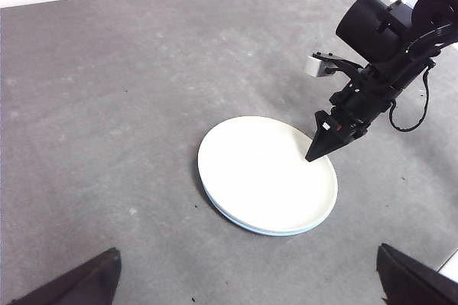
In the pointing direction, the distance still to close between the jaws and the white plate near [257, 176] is 0.37 m.
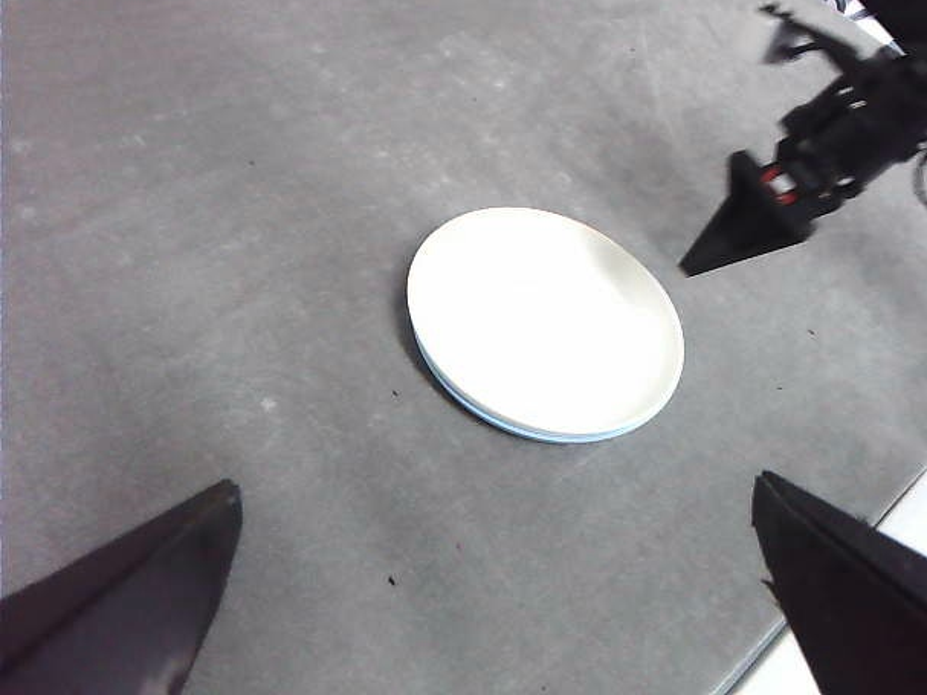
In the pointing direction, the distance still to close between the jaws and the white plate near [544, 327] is 0.37 m.
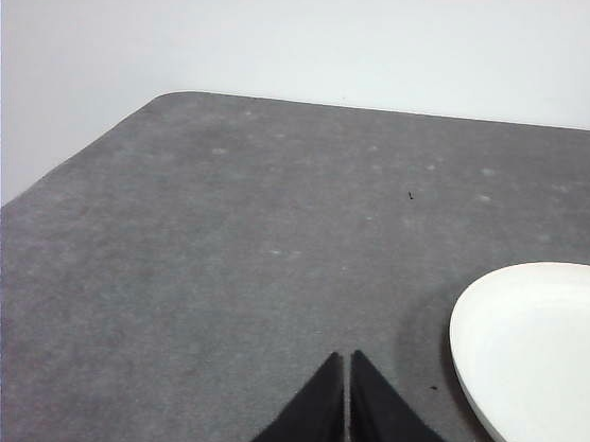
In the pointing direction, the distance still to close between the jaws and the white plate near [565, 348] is 0.17 m.
